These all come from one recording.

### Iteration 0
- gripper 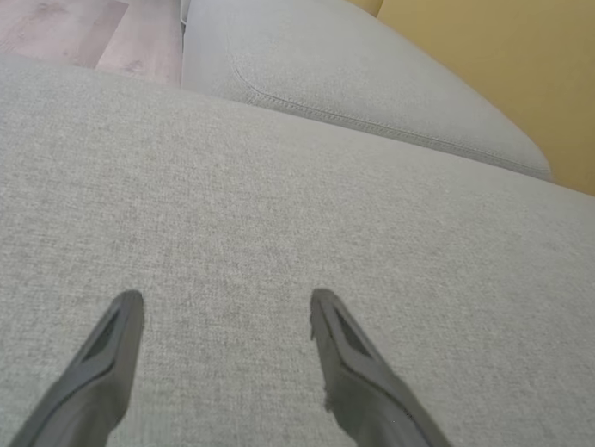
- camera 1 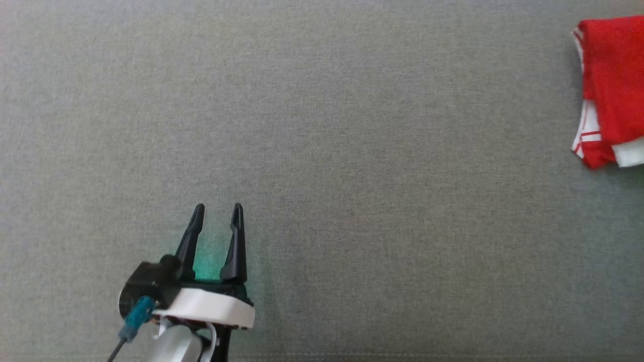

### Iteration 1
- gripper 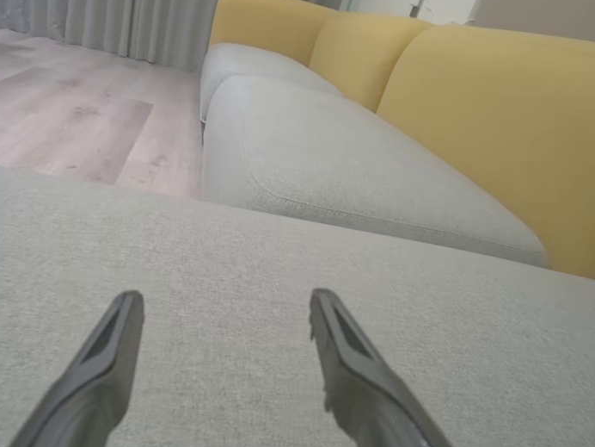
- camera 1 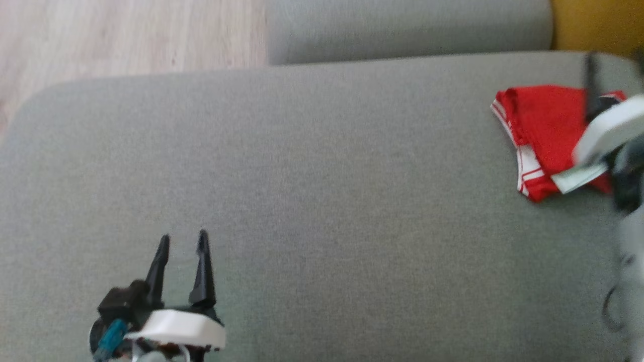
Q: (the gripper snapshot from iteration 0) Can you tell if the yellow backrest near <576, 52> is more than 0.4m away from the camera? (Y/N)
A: Y
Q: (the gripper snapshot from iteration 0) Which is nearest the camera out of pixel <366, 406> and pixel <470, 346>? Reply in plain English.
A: It's pixel <366, 406>.
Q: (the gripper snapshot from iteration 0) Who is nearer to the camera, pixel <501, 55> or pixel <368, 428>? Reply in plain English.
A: I'd say pixel <368, 428>.
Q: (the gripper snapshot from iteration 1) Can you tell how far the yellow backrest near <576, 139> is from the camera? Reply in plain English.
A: 0.87m.
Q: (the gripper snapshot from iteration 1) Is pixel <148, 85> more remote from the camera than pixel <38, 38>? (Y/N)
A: N
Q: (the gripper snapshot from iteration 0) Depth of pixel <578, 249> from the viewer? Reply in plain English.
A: 0.33m, roughly.
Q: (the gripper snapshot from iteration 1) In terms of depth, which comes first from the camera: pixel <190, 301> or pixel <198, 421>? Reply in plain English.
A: Pixel <198, 421> is in front.
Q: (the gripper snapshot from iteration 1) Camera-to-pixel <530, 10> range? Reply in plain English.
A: It's roughly 1.57m from the lens.
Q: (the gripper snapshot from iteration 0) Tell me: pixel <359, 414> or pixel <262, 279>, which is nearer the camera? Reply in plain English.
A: Pixel <359, 414> is nearer.
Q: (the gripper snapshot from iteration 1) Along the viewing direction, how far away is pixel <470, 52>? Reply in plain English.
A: Close to 1.26m.
